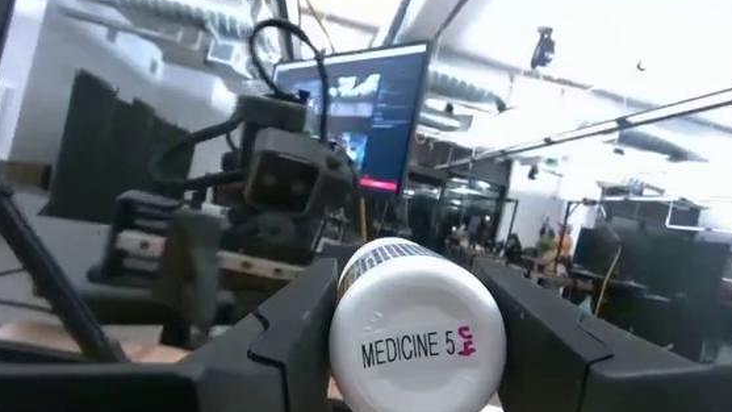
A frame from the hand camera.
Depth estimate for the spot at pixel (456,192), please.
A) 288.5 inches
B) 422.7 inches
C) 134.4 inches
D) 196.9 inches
D
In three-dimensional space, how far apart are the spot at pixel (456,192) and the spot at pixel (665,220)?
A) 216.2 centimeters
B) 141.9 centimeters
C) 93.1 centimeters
A
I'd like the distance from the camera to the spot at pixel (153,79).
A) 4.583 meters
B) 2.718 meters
A
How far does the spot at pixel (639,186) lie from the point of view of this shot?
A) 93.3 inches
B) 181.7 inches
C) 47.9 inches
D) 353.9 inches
B
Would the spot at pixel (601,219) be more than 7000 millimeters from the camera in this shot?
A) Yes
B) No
B
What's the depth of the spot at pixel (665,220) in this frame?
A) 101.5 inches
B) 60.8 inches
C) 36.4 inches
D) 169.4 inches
D
